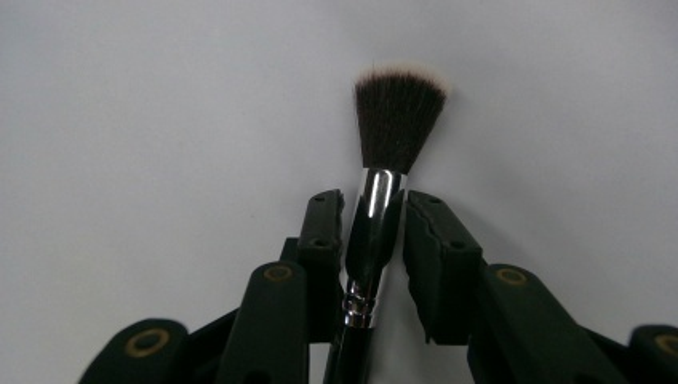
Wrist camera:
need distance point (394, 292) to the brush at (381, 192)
4.0 cm
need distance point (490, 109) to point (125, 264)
13.3 cm
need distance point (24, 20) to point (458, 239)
17.2 cm
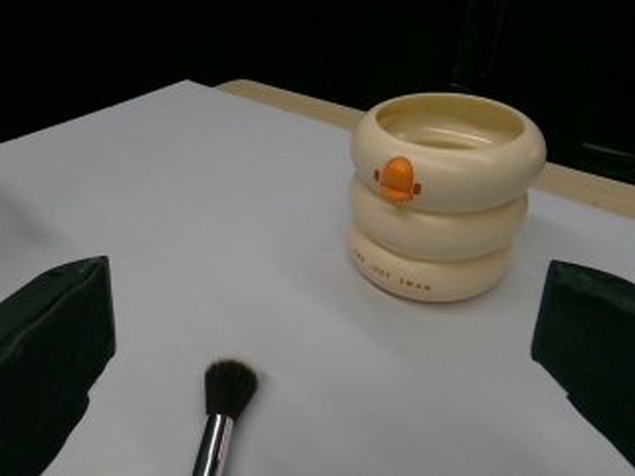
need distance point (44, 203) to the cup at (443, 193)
34.0 cm
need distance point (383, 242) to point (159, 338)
14.2 cm
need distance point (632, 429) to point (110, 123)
55.4 cm
